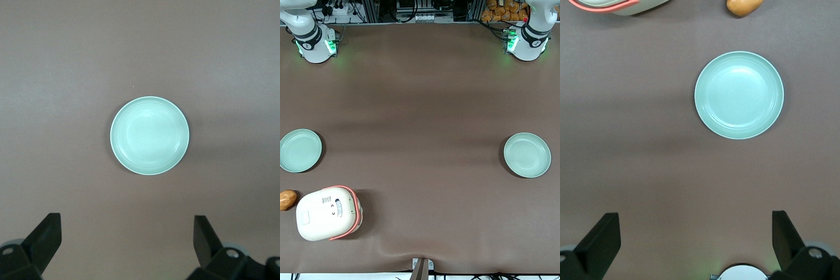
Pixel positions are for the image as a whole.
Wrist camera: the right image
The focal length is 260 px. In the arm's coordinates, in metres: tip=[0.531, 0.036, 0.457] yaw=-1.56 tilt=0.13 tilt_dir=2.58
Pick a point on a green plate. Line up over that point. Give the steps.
Green plate: at (738, 95)
Spot straight below the gripper: (724, 96)
Error right in the picture ≈ 0.032 m
Error up in the picture ≈ 0.004 m
Picture right, in the arm's axes = (cos(yaw), sin(yaw)) = (cos(-1.56), sin(-1.56)) = (0.011, -1.000)
Picture up, in the arm's axes = (-sin(yaw), cos(yaw)) = (1.000, 0.011)
Move = error right · picture right + error up · picture up = 0.032 · (0.011, -1.000) + 0.004 · (1.000, 0.011) = (0.004, -0.032) m
Target = tip + move = (0.531, 0.036) + (0.004, -0.032) = (0.535, 0.004) m
Length of the move = √(0.004² + (-0.032)²) = 0.032 m
Lined up before the move (within 0.02 m)? 0.032 ≥ 0.02, so no
